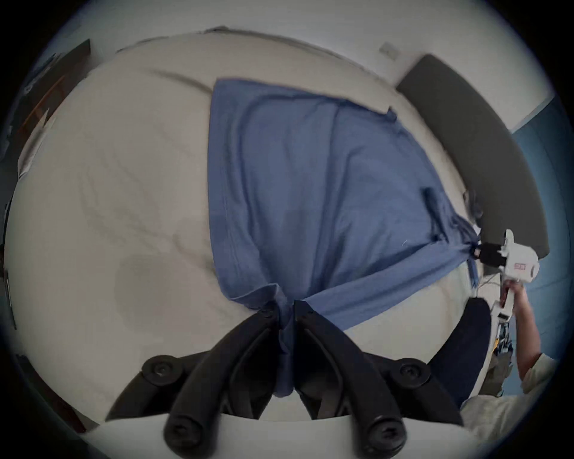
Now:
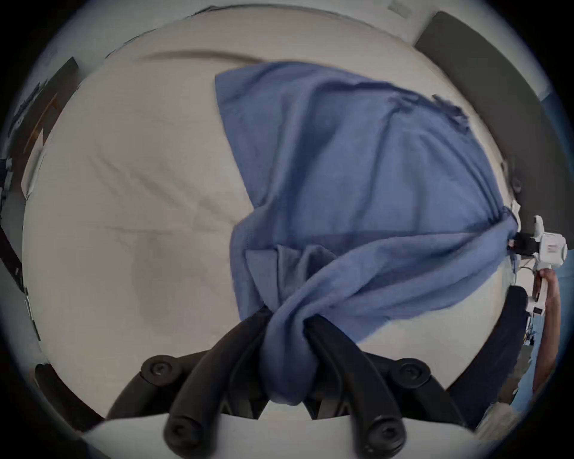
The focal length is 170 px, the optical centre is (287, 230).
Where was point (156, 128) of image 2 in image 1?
[172, 150]
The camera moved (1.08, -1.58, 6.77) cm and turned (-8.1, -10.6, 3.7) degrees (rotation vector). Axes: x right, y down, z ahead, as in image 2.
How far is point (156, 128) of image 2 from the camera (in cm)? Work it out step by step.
Match in image 1: (172, 150)
Lens distortion: too large to triangulate
Estimated depth ≈ 12.6 cm
